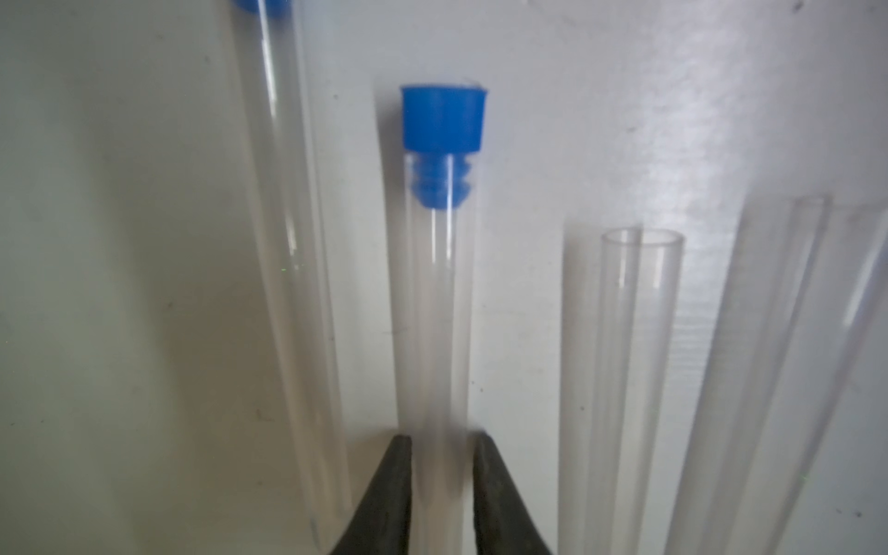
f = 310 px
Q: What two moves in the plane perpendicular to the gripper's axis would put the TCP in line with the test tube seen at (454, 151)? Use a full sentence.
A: The in-plane displacement from the gripper axis to the test tube seen at (454, 151) amounts to 0.1 inches right and 3.2 inches up.
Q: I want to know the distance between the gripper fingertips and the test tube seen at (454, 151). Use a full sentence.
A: The test tube seen at (454, 151) sits 3.2 inches from the gripper's fingertips.
